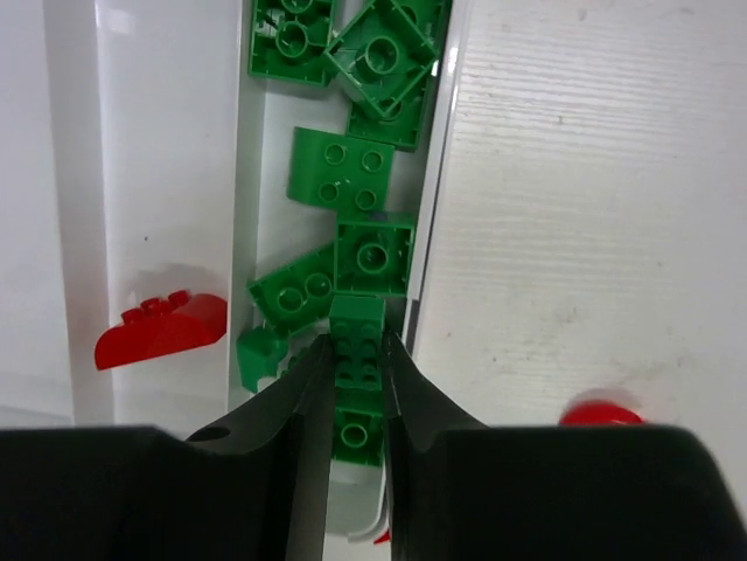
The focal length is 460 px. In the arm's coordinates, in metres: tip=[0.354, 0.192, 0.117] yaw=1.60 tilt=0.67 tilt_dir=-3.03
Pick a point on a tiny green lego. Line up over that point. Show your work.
Tiny green lego: at (341, 172)
Spot straight below the gripper: (359, 343)
Offset right in the image ≈ -0.012 m
Offset up in the image ≈ 0.055 m
Image right, in the arm's axes = (cos(yaw), sin(yaw)) = (cos(1.60), sin(1.60)) = (-0.029, 1.000)
Image up, in the arm's axes = (-sin(yaw), cos(yaw)) = (-1.000, -0.029)
Move = offset right · image right + offset up · image up = -0.012 · (-0.029, 1.000) + 0.055 · (-1.000, -0.029) = (-0.055, -0.014) m
New position = tip + move = (0.354, 0.192) + (-0.055, -0.014) = (0.299, 0.178) m
Distance to move = √((-0.055)² + (-0.014)²) = 0.057 m
Lined up before the move (within 0.02 m)? 0.057 ≥ 0.02, so no
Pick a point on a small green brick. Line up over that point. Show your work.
Small green brick: at (260, 350)
Spot straight below the gripper: (359, 343)
Offset right in the image ≈ -0.054 m
Offset up in the image ≈ -0.024 m
Image right, in the arm's axes = (cos(yaw), sin(yaw)) = (cos(1.60), sin(1.60)) = (-0.029, 1.000)
Image up, in the arm's axes = (-sin(yaw), cos(yaw)) = (-1.000, -0.029)
Move = offset right · image right + offset up · image up = -0.054 · (-0.029, 1.000) + (-0.024) · (-1.000, -0.029) = (0.026, -0.053) m
New position = tip + move = (0.354, 0.192) + (0.026, -0.053) = (0.380, 0.139) m
Distance to move = √(0.026² + (-0.053)²) = 0.059 m
Lined up before the move (within 0.02 m)? 0.059 ≥ 0.02, so no
